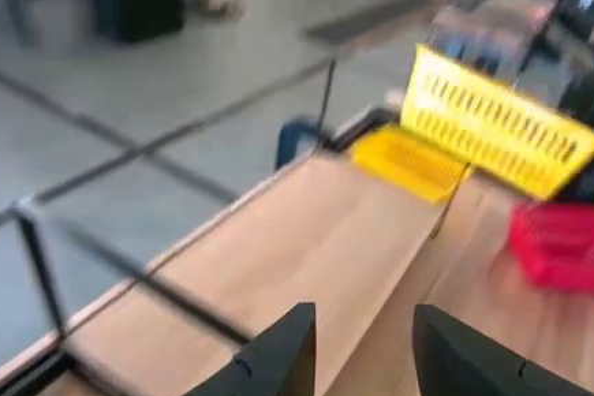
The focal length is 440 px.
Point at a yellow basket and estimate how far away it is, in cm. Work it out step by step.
Position in the image: (503, 133)
Opposite edges: (477, 167), (515, 93)
Size in pixels = sqrt((515 - 477)^2 + (167 - 93)^2) = 83 px
True size ≈ 10.4 cm
Depth = focal length * true size / size in pixels = 440 * 10.4 / 83 = 55.1 cm
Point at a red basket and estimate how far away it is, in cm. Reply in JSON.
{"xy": [579, 250], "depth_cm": 59.1}
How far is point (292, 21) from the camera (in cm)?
381.2
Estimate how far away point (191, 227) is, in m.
1.717
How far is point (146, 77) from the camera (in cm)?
262.3
